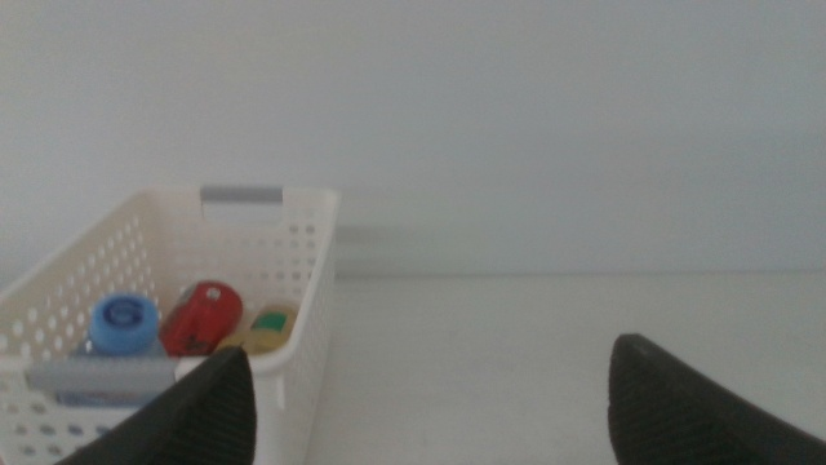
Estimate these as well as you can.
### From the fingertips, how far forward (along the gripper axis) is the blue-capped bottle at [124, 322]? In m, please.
approximately 0.165 m

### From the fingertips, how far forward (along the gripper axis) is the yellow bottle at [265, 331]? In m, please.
approximately 0.306 m

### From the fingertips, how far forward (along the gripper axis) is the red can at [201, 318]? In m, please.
approximately 0.311 m

